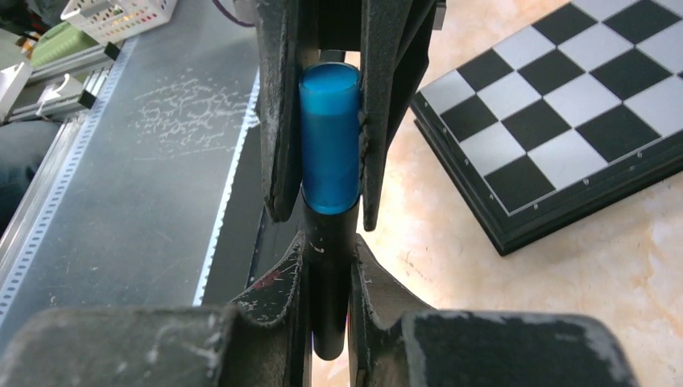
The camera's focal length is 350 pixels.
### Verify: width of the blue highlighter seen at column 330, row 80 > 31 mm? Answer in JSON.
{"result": false}

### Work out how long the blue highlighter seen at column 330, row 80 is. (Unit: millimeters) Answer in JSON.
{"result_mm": 37}

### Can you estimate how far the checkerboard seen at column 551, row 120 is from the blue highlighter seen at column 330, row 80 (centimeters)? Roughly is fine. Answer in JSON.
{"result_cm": 24}

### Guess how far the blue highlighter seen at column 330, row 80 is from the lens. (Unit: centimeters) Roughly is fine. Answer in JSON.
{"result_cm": 8}

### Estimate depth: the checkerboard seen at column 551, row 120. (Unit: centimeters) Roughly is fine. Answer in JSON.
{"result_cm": 26}

